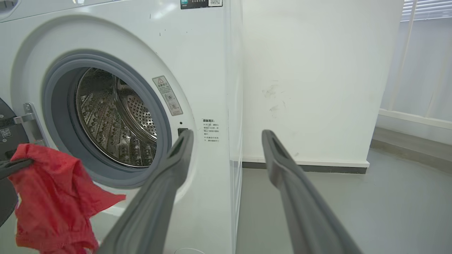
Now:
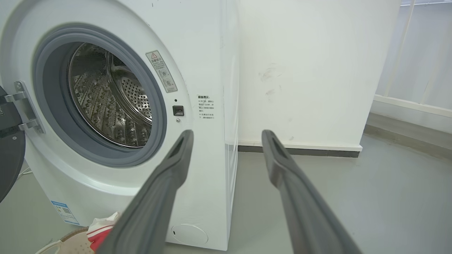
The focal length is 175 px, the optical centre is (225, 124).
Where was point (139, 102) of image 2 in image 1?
[144, 119]
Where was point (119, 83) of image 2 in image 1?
[125, 101]
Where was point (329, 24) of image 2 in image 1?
[330, 43]
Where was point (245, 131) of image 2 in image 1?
[249, 148]
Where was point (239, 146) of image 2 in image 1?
[243, 163]
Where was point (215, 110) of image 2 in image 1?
[220, 133]
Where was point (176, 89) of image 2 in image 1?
[181, 112]
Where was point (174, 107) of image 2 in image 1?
[179, 129]
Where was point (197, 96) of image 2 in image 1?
[202, 120]
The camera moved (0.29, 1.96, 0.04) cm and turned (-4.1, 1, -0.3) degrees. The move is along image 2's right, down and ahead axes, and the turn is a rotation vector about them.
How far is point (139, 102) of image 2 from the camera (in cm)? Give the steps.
In image 1: (144, 119)
Lens distortion: small
Corrected for the turn = (144, 119) rotated by (4.1, -1, 0.3) degrees = (140, 106)
Parallax in y = 106 - 102 = 4 px, too small to triangulate
Depth by eye ~ 82.4 cm
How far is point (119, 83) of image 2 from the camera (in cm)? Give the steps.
In image 1: (125, 101)
Lens distortion: small
Corrected for the turn = (125, 101) rotated by (4.1, -1, 0.3) degrees = (120, 87)
Parallax in y = 87 - 83 = 4 px, too small to triangulate
Depth by eye ~ 79.5 cm
